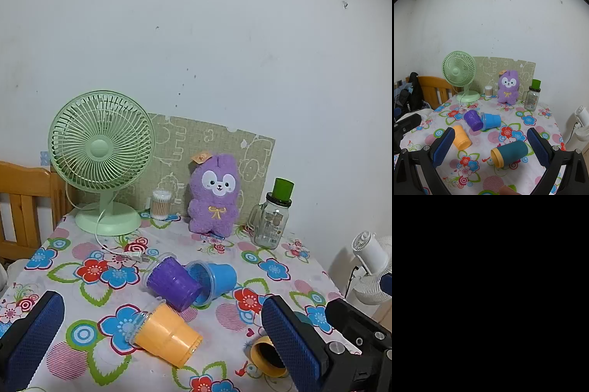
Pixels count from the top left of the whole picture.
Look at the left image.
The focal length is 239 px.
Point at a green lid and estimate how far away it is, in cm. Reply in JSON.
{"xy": [283, 189], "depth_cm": 54.2}
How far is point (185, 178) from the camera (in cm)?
67.6
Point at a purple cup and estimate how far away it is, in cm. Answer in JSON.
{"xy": [174, 282], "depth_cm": 35.9}
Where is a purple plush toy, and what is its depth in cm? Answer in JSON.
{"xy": [215, 195], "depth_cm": 59.4}
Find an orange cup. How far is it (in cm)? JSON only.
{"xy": [166, 338], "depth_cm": 26.2}
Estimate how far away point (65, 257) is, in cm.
45.7
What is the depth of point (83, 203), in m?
0.707
